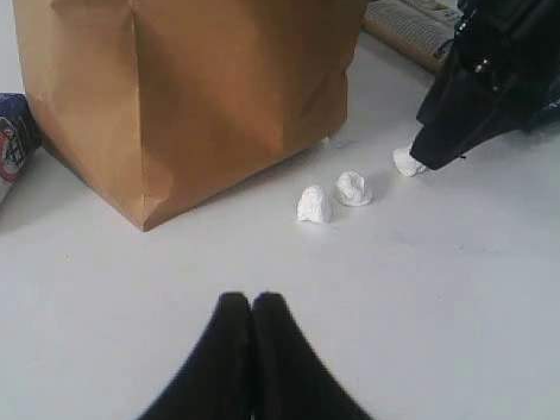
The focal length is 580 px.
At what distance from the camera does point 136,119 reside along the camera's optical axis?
0.327 meters

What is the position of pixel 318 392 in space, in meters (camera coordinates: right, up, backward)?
(0.005, -0.025, -0.082)

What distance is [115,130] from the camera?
1.124ft

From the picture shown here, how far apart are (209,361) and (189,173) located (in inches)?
10.47

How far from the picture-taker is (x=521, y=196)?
16.26 inches

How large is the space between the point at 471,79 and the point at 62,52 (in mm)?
226

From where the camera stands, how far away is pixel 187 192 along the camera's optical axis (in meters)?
0.358

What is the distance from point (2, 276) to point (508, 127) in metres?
0.305

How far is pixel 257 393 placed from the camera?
93 millimetres

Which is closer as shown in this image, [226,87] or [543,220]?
[226,87]

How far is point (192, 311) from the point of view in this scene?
0.322 metres

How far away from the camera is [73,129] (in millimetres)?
355

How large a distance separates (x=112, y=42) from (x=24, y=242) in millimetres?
144

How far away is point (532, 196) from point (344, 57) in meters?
0.160

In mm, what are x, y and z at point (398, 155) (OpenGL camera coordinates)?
(86, 40, -432)

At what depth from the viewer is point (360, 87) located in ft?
1.746

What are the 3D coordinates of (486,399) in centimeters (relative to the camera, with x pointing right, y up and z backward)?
(9.7, -8.9, -29.0)

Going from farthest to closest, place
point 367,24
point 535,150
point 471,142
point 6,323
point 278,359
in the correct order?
1. point 367,24
2. point 535,150
3. point 471,142
4. point 6,323
5. point 278,359

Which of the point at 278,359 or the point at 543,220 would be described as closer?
the point at 278,359

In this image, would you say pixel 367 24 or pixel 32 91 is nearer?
pixel 32 91

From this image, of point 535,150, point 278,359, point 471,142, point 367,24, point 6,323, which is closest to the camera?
point 278,359

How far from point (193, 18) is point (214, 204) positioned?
146 millimetres

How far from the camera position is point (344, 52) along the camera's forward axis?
38.7 cm
